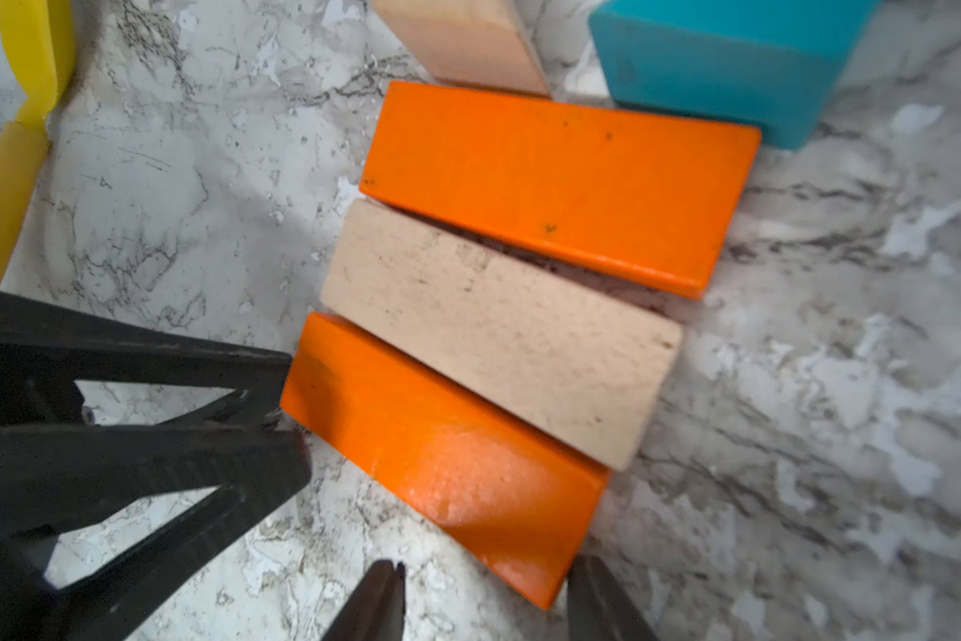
width of the small tan wooden block at (x=557, y=351)?
a: 0.08 m
b: 0.03 m
c: 0.05 m
b: 0.03 m

How wide does the hand have to open to take the orange wooden bar at (x=490, y=477)? Roughly is fine.
0.03 m.

Give the depth of the orange wooden bar at (x=490, y=477) relative to the camera.
a: 0.09 m
b: 0.14 m
a: 0.09 m

